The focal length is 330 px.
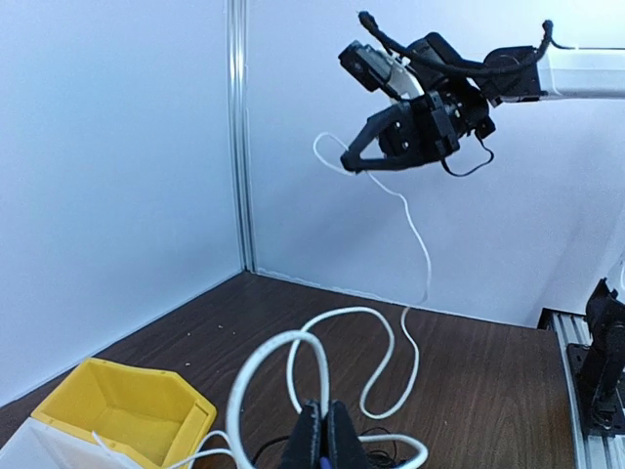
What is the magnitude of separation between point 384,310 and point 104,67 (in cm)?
67.5

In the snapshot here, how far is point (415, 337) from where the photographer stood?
20.21 inches

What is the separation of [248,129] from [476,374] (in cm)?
69.1

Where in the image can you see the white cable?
[416, 234]

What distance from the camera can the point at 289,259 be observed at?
792 millimetres

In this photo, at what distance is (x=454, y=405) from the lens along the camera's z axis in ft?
1.19

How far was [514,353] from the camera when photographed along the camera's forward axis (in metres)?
0.45

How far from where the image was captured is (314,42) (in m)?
0.60

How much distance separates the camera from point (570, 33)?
375mm

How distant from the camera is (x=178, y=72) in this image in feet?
1.87

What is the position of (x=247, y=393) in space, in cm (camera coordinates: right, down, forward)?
(-9.8, 19.9, 40.2)

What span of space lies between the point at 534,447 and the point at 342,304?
16.83 inches

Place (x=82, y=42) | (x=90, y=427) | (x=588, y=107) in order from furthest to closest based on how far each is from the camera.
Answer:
(x=588, y=107) > (x=82, y=42) > (x=90, y=427)

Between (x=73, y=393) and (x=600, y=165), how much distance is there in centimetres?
85.6

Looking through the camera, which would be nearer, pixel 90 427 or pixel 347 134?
pixel 90 427

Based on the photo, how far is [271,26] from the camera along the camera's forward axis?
0.63 metres

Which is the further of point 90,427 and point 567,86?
point 90,427

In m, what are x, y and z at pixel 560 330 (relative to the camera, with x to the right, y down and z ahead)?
(0.436, 0.157, 0.477)
